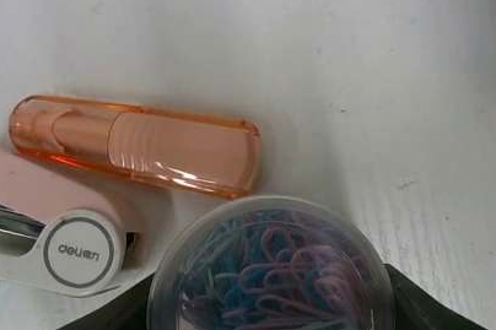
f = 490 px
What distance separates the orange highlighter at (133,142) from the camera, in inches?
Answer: 6.2 inches
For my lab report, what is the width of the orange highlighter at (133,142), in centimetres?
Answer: 2.5 centimetres
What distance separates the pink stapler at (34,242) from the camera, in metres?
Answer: 0.150 metres
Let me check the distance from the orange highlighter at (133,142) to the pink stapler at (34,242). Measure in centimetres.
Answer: 4.3 centimetres
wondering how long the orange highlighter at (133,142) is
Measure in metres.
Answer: 0.085 metres
